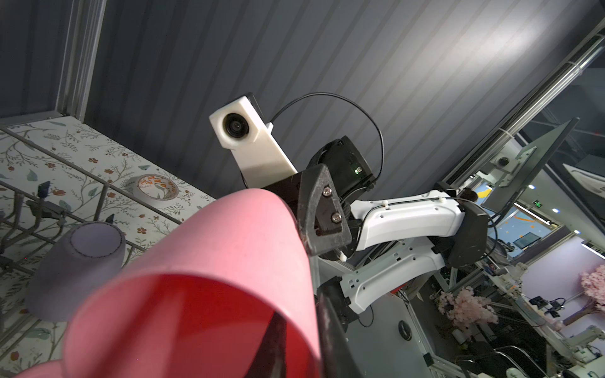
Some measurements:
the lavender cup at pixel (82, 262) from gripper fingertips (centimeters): 26.4
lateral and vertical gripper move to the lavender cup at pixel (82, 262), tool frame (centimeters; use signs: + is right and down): [-22.9, 7.6]
